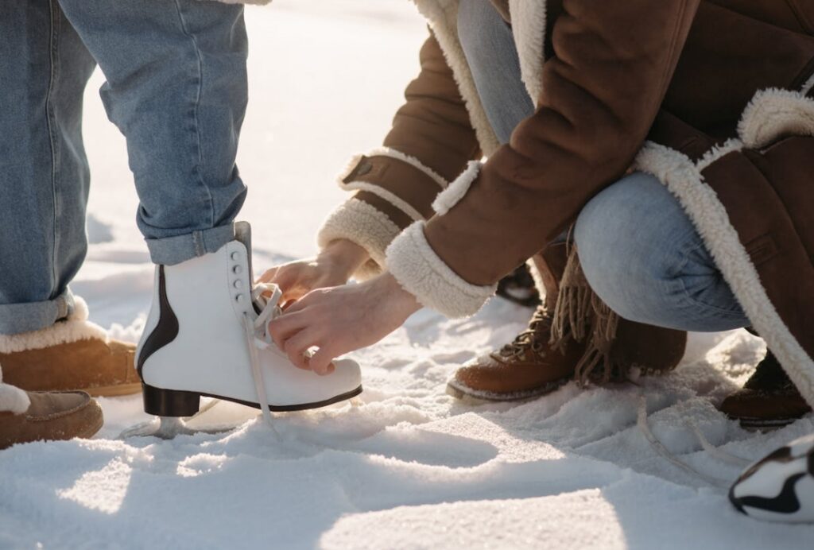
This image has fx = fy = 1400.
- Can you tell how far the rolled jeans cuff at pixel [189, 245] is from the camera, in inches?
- ~62.4 in
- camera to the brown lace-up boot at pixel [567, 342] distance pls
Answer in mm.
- ~1848 mm
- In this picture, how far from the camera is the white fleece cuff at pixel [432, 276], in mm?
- ~1517 mm
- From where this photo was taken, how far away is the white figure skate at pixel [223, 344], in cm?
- ~161.7 cm
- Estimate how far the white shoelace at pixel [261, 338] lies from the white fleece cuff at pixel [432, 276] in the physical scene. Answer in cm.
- ~22.8 cm
